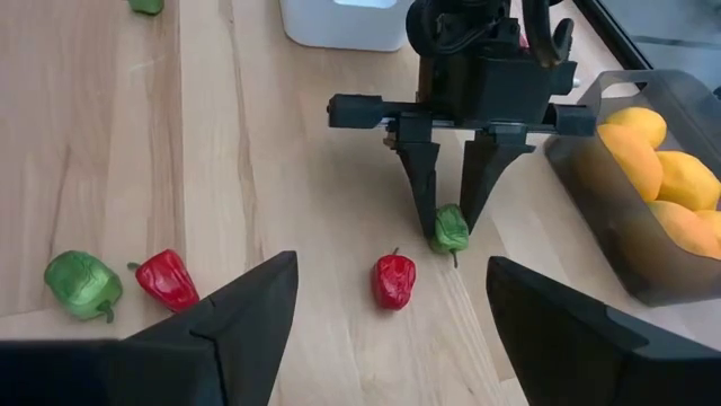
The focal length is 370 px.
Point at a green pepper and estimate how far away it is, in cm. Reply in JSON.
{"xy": [83, 282], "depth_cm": 19.1}
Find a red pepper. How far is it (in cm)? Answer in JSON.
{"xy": [161, 274], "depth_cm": 20.2}
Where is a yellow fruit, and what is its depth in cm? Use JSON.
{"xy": [639, 118], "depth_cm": 34.3}
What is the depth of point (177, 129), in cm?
27.5
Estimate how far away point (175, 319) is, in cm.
6.4
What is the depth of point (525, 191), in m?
0.333
